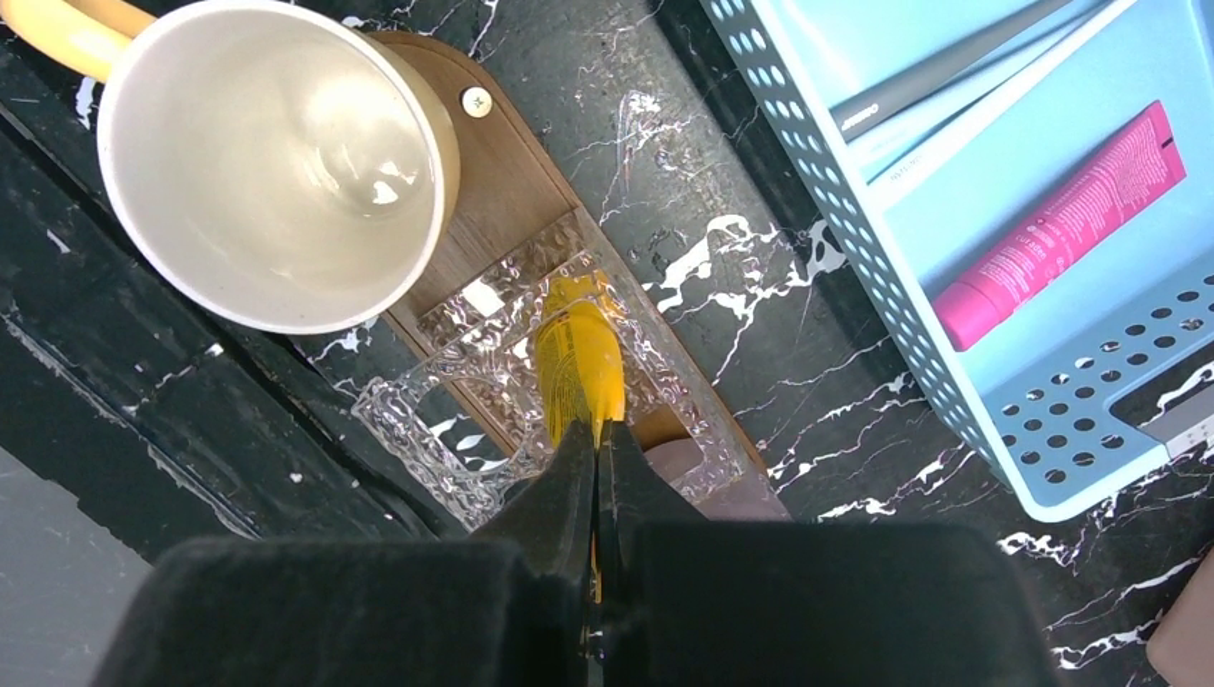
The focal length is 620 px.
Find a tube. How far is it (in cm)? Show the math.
Location: (1131, 171)
Endpoints: (1041, 205), (1082, 256)
Apparent span = sqrt((1082 - 1041)**2 + (256 - 205)**2) = 65 px
Real span ~ 3.2 cm
Distance from the camera = focal length * real span / apparent span = 620 * 3.2 / 65 = 30.5 cm
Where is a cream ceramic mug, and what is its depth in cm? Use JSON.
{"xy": [279, 150], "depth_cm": 21.0}
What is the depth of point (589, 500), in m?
0.094
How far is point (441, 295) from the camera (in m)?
0.271
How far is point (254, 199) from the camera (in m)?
0.186
